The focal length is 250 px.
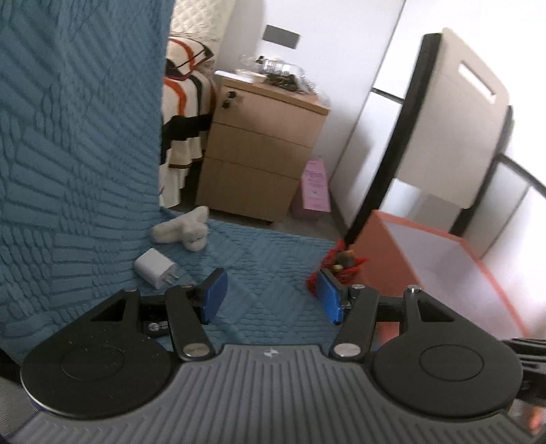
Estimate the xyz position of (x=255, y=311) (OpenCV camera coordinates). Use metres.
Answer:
(-0.023, 0.132, 0.330)

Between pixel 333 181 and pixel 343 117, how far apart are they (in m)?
0.393

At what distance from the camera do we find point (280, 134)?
925 millimetres

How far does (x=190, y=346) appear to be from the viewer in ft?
0.201

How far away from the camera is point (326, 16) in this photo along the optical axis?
99.1 cm

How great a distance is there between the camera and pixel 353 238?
50.4 cm

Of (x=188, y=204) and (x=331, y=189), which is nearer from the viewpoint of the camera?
(x=188, y=204)

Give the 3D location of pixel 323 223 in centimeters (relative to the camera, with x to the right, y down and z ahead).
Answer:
(26.8, 5.0, 133.9)

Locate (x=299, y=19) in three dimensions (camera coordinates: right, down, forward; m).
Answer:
(0.132, -0.972, 0.999)

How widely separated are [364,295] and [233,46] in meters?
1.295

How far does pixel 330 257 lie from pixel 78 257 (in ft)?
1.033

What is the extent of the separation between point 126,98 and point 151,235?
0.210m

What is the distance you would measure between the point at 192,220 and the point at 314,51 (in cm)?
115.1

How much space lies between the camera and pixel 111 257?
239mm

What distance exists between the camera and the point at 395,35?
100.9cm

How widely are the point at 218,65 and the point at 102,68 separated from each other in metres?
1.104

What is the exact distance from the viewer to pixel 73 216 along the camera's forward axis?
16.7 centimetres

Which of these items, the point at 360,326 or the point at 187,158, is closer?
the point at 360,326

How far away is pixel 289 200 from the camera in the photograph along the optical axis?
1112mm

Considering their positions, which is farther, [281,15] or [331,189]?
[331,189]

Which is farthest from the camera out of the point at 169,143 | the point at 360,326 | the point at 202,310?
the point at 169,143

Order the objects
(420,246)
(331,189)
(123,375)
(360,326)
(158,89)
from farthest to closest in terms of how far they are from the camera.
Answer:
(331,189)
(420,246)
(158,89)
(360,326)
(123,375)

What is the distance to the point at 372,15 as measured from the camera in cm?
97.5
